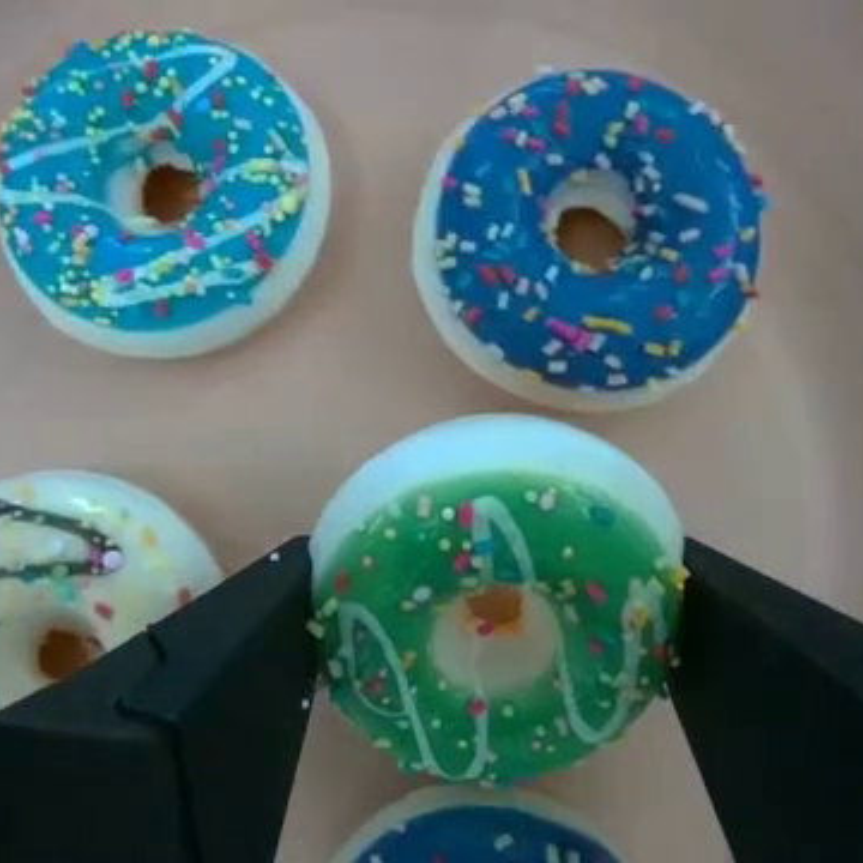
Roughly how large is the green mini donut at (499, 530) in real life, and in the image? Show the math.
Actual size ≈ 4.2 cm
Edges: (492, 782), (502, 416)
Apparent size = √((502 − 492)² + (782 − 416)²) = 366 px
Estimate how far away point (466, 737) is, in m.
0.087
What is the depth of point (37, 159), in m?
0.100
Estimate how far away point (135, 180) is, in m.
0.105
